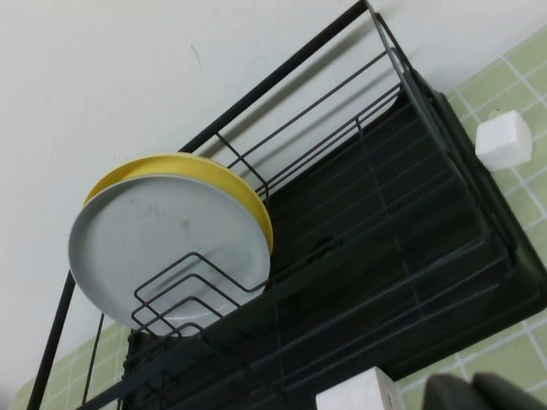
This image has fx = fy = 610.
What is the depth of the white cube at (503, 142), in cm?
54.0
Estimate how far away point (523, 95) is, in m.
0.550
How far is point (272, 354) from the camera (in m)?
0.530
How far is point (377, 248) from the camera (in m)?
0.539
